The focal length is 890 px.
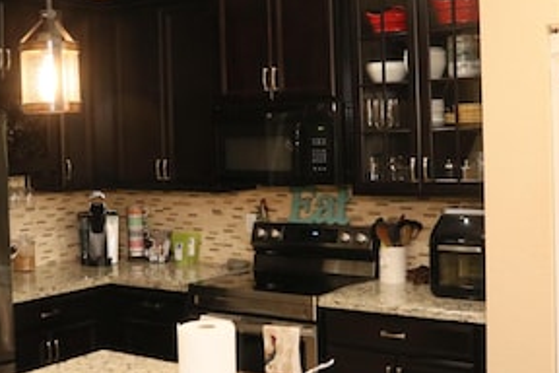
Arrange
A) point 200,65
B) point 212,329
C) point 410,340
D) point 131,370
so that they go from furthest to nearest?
point 200,65 > point 410,340 > point 131,370 > point 212,329

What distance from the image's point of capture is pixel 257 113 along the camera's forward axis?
4230 millimetres

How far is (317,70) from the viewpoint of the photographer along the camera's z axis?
399 centimetres

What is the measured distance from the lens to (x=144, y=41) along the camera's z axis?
467 centimetres

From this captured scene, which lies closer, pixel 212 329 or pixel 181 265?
pixel 212 329

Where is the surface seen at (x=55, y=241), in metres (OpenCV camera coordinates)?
(-1.26, 0.31, 4.99)

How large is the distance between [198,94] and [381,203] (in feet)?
3.51

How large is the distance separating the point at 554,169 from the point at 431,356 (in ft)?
2.91

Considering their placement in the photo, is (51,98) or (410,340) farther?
(410,340)

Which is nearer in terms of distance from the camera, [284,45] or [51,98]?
[51,98]

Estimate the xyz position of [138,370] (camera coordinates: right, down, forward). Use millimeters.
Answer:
(-418, 544, 2651)

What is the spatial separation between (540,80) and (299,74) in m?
1.24

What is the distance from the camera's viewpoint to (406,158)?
3.88 m

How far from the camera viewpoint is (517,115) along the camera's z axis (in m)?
3.20

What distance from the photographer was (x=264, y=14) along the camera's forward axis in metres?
4.13

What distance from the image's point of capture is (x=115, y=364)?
8.94ft

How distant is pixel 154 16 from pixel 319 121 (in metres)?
1.19

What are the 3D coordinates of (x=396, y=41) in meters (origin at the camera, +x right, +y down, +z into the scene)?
(0.51, -0.64, 3.89)

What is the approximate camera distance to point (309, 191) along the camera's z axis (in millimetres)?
4531

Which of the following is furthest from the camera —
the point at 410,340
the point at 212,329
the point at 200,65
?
the point at 200,65

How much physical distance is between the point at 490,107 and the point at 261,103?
127 cm

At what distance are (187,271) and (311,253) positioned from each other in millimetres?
697

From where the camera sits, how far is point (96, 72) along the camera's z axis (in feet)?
15.7
